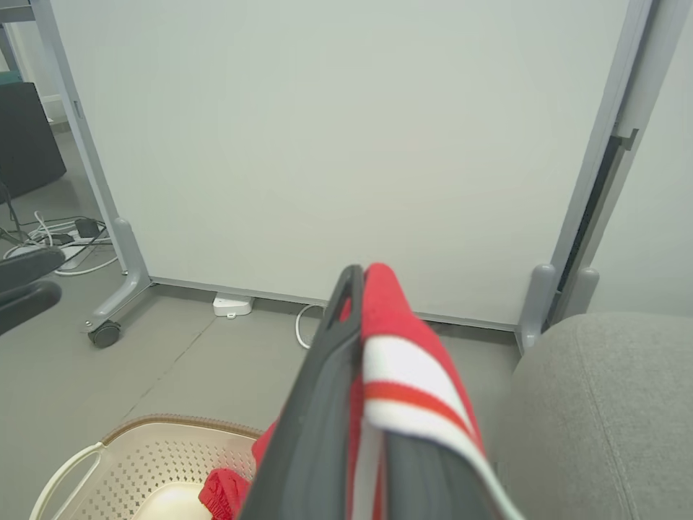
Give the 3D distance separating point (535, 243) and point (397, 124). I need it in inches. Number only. 13.3
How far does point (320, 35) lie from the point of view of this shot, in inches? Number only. 21.6
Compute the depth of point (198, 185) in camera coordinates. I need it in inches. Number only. 29.7
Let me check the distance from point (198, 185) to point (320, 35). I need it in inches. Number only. 15.4
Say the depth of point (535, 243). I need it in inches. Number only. 25.2
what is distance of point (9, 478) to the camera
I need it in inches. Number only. 22.8
